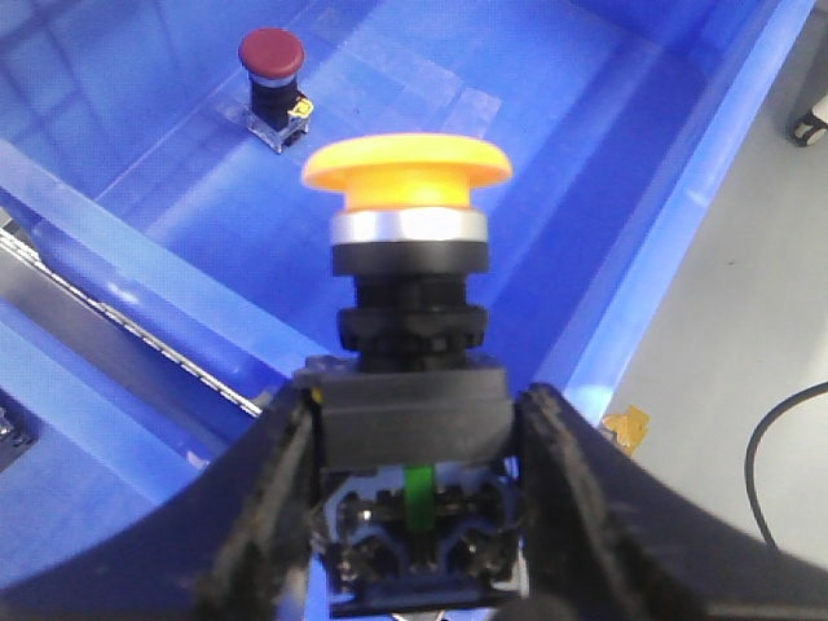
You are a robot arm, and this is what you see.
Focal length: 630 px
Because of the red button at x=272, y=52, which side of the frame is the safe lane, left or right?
right
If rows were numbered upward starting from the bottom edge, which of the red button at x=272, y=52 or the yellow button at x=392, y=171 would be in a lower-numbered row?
the yellow button
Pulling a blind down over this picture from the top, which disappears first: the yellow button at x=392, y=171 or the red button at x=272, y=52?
the red button
